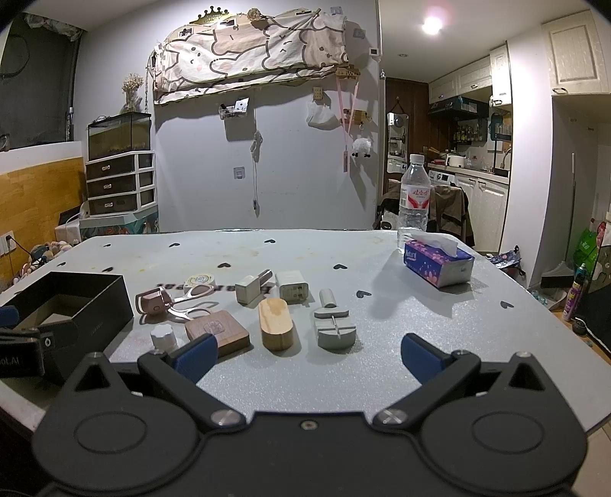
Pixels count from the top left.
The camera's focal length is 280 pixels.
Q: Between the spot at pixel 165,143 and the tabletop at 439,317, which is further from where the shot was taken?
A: The spot at pixel 165,143.
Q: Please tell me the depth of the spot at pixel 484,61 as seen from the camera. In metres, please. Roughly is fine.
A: Close to 1.56 m.
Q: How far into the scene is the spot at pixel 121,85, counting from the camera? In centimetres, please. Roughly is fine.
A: 103 cm.
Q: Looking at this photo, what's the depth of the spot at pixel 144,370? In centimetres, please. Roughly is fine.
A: I'd say 7 cm.
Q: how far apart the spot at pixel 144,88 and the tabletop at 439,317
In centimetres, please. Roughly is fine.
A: 156 cm
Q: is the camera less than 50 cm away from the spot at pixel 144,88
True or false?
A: false
